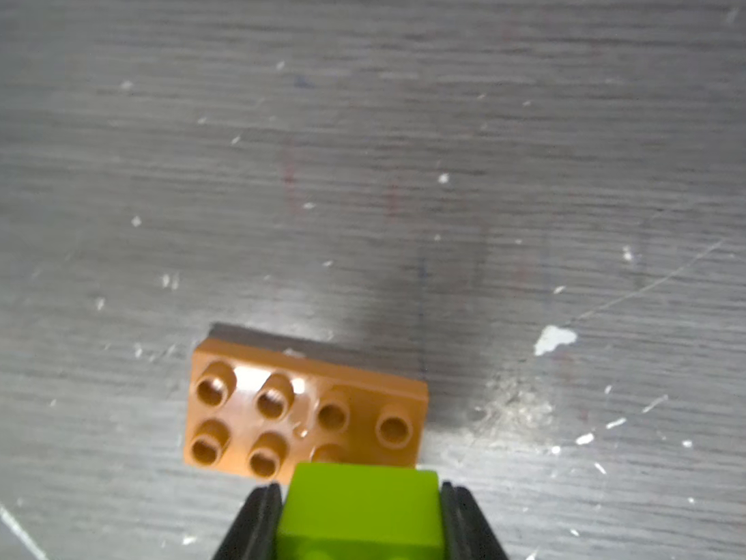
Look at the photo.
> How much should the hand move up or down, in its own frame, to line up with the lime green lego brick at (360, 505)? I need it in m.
That's 0.010 m up, gripper frame.
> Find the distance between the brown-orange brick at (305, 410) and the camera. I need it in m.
Estimated at 0.117 m.
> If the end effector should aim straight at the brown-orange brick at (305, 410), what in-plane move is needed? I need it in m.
Needs 0.019 m left and 0.001 m up to point at the brown-orange brick at (305, 410).
